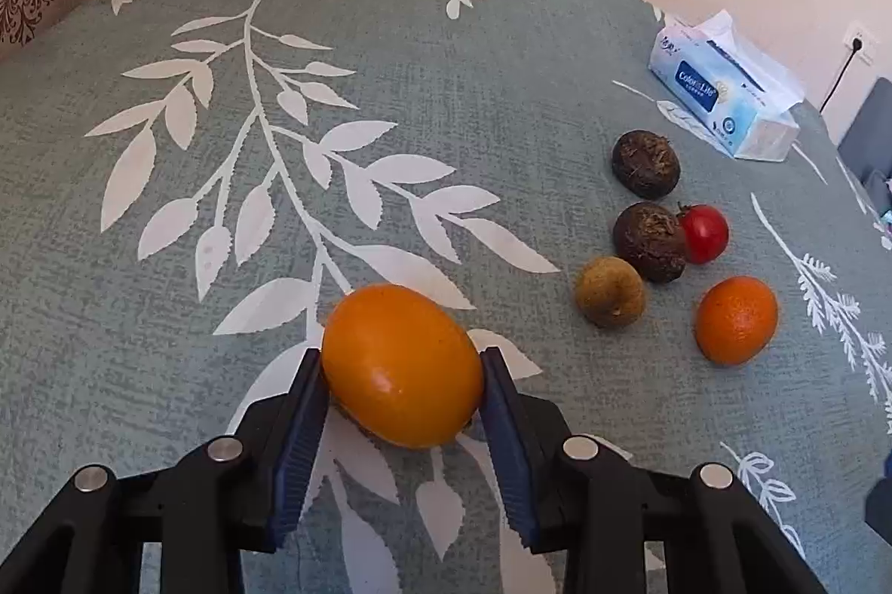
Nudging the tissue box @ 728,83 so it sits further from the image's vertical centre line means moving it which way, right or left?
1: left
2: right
2
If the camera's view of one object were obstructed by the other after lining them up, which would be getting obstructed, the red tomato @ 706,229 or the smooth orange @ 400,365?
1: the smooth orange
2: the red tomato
2
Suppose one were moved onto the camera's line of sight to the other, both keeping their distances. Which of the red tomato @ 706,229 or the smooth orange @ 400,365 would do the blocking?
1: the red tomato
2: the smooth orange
2
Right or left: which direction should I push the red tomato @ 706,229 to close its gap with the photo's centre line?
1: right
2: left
2
